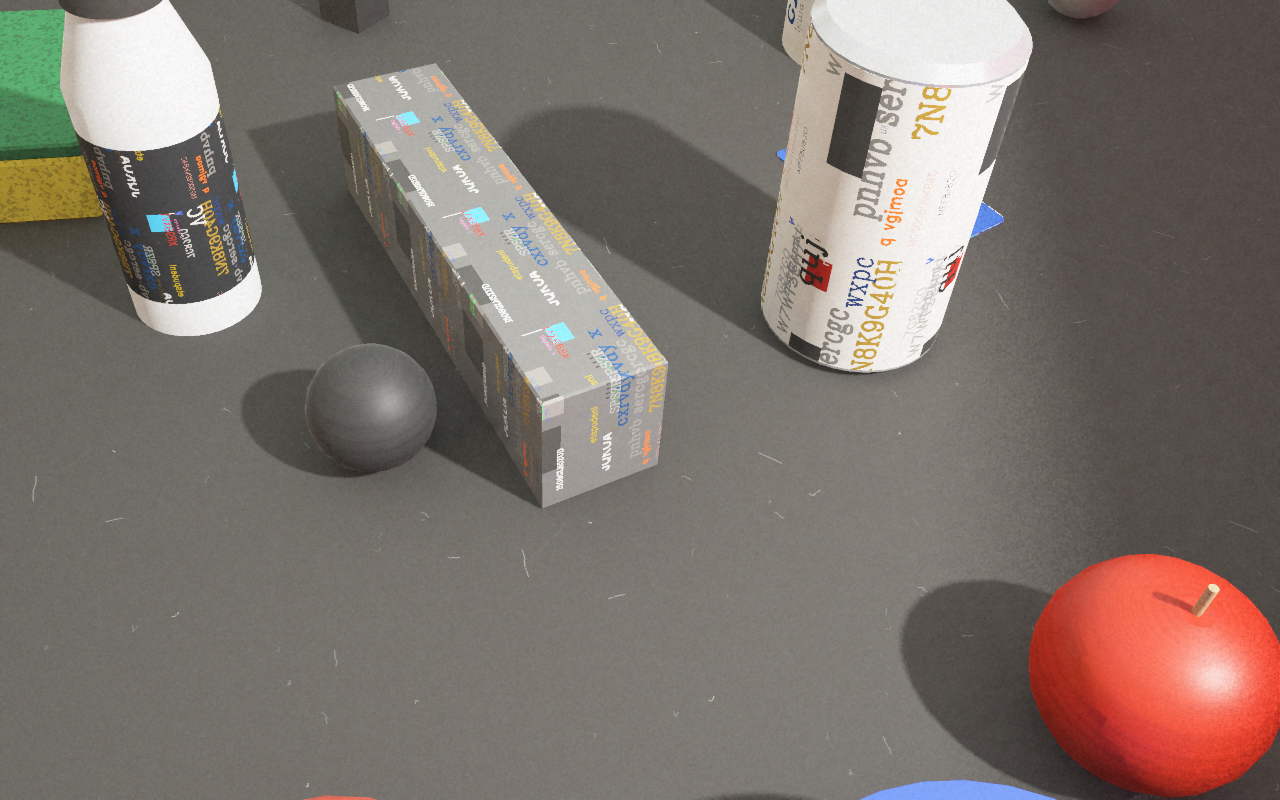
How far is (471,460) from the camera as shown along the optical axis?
1.238ft

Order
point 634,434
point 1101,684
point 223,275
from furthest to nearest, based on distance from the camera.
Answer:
point 223,275
point 634,434
point 1101,684

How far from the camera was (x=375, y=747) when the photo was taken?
308 millimetres

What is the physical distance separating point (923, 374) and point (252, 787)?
0.26 m

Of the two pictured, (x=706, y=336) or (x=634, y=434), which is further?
(x=706, y=336)

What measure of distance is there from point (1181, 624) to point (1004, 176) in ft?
0.89

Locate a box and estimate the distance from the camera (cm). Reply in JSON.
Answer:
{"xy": [502, 286], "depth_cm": 36.4}

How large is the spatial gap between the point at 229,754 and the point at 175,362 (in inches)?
5.95

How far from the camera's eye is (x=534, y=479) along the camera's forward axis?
0.36m

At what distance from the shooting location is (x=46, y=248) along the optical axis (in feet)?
1.43

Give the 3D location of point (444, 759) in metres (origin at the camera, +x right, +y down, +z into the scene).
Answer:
(-0.051, 0.094, 0.307)

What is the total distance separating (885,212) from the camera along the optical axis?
36.0cm

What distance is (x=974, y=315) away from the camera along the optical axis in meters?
0.44

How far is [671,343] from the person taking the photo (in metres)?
0.42

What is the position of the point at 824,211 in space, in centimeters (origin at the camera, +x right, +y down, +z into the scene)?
(5.8, -6.0, 37.1)

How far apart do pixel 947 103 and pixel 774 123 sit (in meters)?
0.20

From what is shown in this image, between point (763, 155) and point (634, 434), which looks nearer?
point (634, 434)

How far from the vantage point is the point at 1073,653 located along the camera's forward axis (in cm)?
29.1
